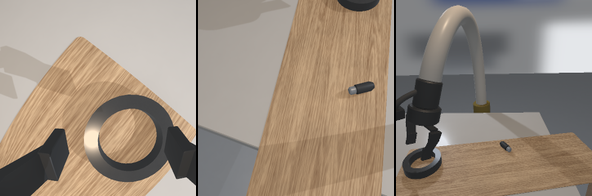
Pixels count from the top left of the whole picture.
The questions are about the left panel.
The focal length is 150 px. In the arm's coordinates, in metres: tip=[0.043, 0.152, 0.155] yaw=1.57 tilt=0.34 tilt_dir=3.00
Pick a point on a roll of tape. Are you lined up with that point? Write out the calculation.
Roll of tape: at (134, 168)
Going straight down, the gripper lands at: (113, 127)
Offset right in the image ≈ 0.024 m
Offset up in the image ≈ -0.051 m
Image right, in the arm's axes = (cos(yaw), sin(yaw)) = (cos(1.57), sin(1.57)) = (0.001, 1.000)
Image up, in the arm's axes = (-sin(yaw), cos(yaw)) = (-1.000, 0.001)
Move = offset right * image right + offset up * image up = 0.024 * (0.001, 1.000) + (-0.051) * (-1.000, 0.001) = (0.051, 0.024) m
Goal = tip + move = (0.043, 0.152) + (0.051, 0.024) = (0.094, 0.176) m
Length of the move = sqrt(0.051^2 + 0.024^2) = 0.056 m
Lined up (within 0.02 m)? 0.056 >= 0.02, so no
